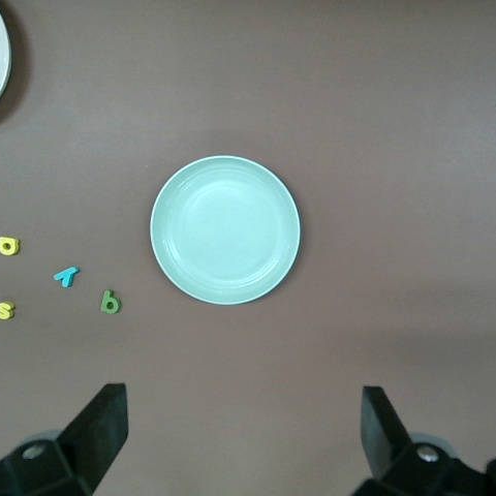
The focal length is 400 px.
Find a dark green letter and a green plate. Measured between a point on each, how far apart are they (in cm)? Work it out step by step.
Dark green letter: pixel (110, 301), depth ≈ 57.2 cm
Green plate: pixel (225, 230), depth ≈ 54.9 cm
Difference across the image ≈ 19.7 cm
Depth difference = 57.2 − 54.9 = 2.3 cm
Straight-line distance = √(difference across the image² + depth difference²) = √(19.7² + 2.3²) = 19.8 cm
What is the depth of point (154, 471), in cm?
61.6
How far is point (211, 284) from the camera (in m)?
0.556
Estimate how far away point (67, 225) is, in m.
0.561
